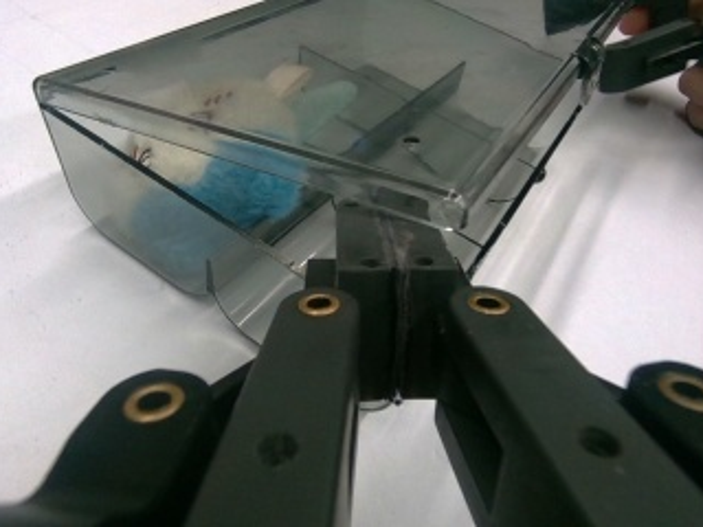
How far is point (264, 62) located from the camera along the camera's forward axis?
0.551 feet

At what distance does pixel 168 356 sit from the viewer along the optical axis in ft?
0.452

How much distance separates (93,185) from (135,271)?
3.0 cm

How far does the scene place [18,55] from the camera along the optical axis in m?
0.217

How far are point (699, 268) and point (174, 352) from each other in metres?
0.226

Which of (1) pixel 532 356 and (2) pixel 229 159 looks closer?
(1) pixel 532 356

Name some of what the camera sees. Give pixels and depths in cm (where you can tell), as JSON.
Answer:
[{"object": "plush toy", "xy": [227, 187], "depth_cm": 13.8}, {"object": "hinged lid", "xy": [326, 108]}]

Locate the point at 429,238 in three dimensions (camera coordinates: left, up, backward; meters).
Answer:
(-0.016, 0.005, -0.097)

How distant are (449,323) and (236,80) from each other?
4.65 inches

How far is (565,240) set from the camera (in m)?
0.210

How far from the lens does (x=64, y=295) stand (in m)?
0.144

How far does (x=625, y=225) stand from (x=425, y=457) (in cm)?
16.2

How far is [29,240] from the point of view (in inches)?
6.06

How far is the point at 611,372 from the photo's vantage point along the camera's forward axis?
16.7 centimetres

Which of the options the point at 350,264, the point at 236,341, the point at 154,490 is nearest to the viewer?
the point at 154,490

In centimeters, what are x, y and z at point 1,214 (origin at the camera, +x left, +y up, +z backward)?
(11.7, 1.7, -15.9)

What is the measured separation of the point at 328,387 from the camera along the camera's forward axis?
0.060 m

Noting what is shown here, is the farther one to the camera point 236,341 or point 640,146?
point 640,146
